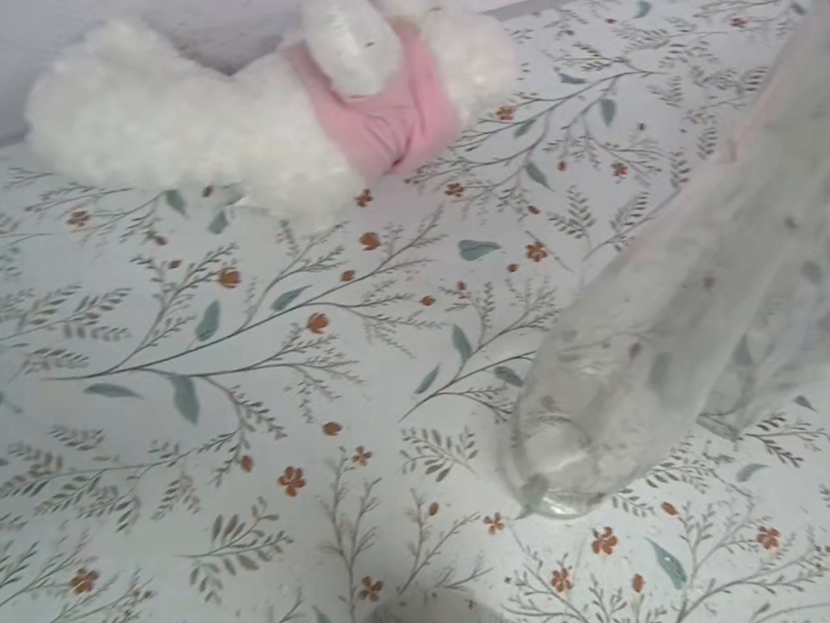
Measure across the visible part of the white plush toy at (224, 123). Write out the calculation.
Actual size ≈ 29.8 cm
Opposite edges: (36, 153), (515, 77)
Size in pixels = sqrt((515 - 36)^2 + (153 - 77)^2) = 485 px
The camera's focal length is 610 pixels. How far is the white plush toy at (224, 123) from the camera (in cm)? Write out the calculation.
Distance from the camera = focal length * actual size / size in pixels = 610 * 29.8 / 485 = 37.5 cm
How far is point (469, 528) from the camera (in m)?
0.370
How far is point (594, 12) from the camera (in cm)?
57.4
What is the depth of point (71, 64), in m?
0.343
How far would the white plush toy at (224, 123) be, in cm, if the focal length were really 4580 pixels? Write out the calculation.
Distance from the camera = focal length * actual size / size in pixels = 4580 * 29.8 / 485 = 281.4 cm
